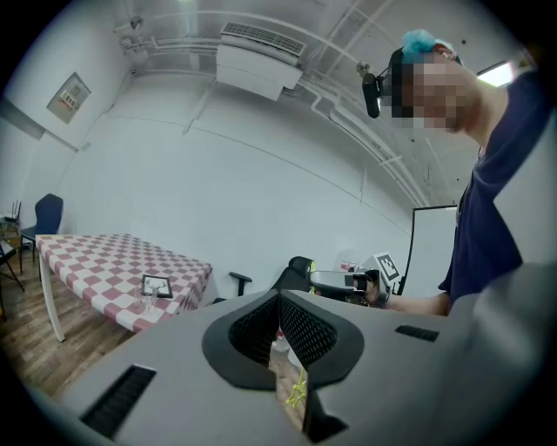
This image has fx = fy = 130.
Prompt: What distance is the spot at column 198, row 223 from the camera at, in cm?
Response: It's about 119 centimetres away.

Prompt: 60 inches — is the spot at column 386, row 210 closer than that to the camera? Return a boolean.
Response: False

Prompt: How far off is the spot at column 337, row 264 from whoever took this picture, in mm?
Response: Around 1587 millimetres.

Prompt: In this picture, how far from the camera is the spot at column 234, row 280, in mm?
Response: I'd estimate 1263 millimetres.

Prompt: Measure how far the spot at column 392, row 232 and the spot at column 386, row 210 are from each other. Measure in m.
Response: I'd say 0.45 metres.

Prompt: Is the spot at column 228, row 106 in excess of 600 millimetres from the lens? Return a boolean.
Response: True

